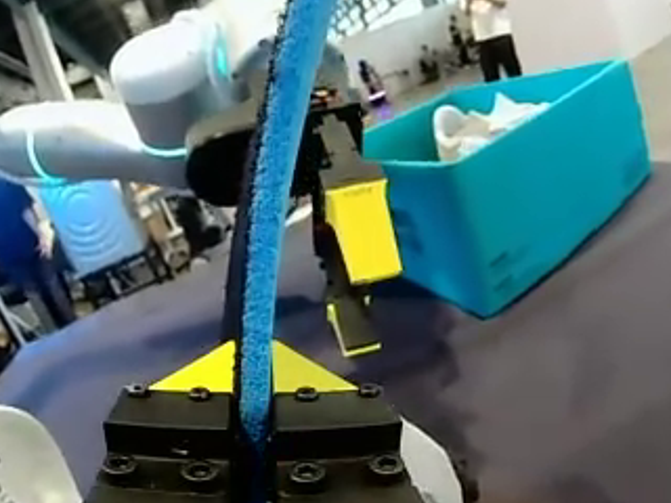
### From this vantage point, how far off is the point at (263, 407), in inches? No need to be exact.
3

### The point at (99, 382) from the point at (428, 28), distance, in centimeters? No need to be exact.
703

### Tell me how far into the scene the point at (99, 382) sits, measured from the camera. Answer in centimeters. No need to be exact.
51

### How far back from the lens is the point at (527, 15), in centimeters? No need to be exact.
481

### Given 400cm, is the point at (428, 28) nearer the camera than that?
no

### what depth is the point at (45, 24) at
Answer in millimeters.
4735

